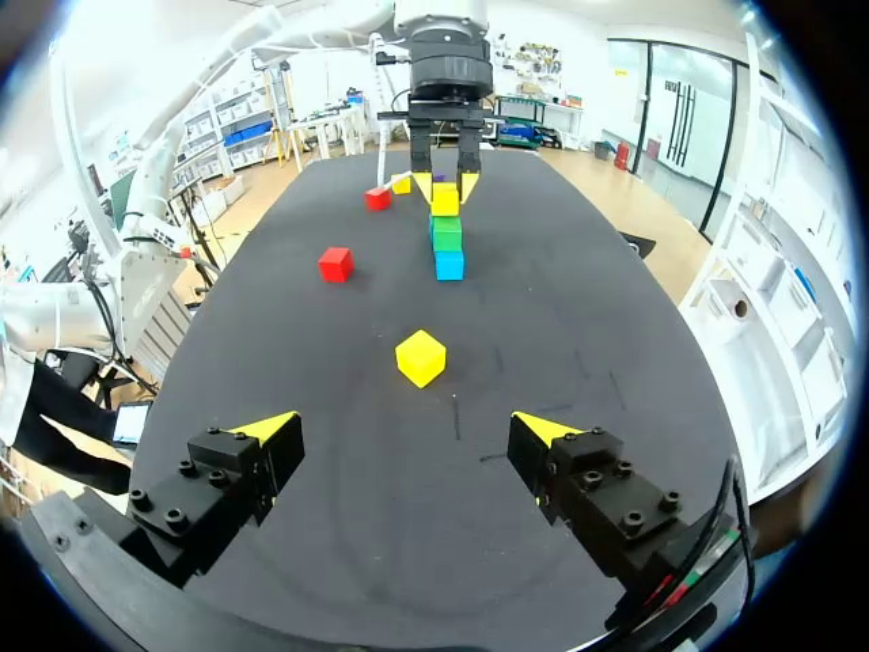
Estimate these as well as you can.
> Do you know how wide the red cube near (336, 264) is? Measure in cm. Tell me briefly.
Close to 4.1 centimetres.
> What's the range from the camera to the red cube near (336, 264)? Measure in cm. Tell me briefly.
Around 32.0 centimetres.
